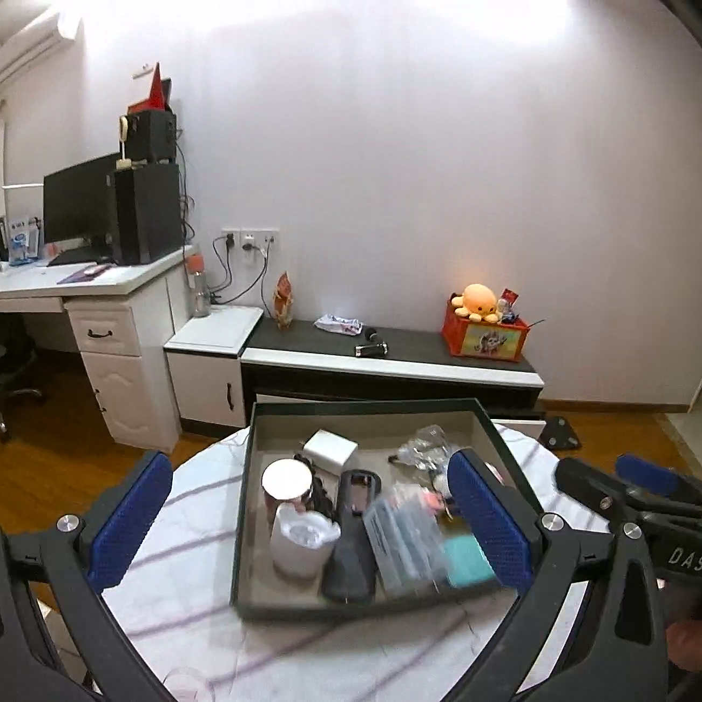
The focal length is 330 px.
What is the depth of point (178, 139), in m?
1.117
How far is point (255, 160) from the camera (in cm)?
115.5
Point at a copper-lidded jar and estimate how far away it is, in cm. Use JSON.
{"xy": [285, 481], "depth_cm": 27.9}
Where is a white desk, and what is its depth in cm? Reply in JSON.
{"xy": [88, 292], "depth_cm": 90.6}
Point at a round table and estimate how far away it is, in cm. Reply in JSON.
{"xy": [196, 621], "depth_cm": 19.5}
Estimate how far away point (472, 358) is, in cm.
121.9
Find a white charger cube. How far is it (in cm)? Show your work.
Position in the image: (330, 449)
Edge pixels: (308, 440), (347, 460)
Apparent size = √((347 − 308)² + (460 − 440)²) = 44 px
Real size ≈ 4.9 cm
Distance from the camera = focal length × real size ÷ apparent size = 330 × 4.9 ÷ 44 = 36.8 cm
